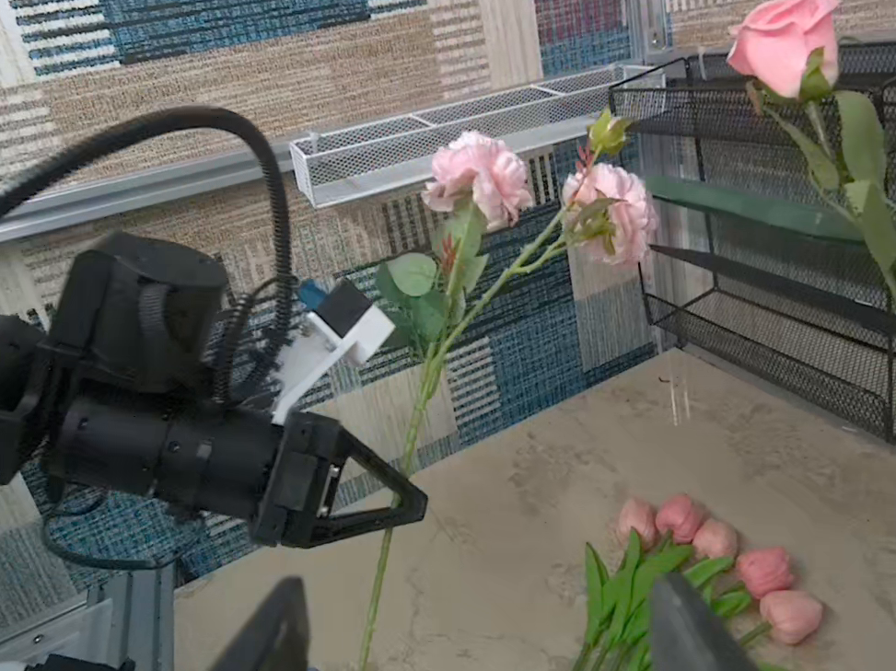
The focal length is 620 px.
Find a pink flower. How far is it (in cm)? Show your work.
Pixel: (475, 166)
Opposite edges: (432, 165), (530, 190)
Apparent size = sqrt((530 - 432)^2 + (190 - 165)^2) = 101 px
Physical size: about 6.9 cm
Distance = focal length * physical size / apparent size = 620 * 6.9 / 101 = 42.4 cm
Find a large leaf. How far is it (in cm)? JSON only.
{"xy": [862, 131], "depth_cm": 34.0}
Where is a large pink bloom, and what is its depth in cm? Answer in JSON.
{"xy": [788, 28], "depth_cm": 34.5}
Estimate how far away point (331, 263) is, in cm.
74.4
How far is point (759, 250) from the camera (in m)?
0.764
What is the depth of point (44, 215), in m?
0.596
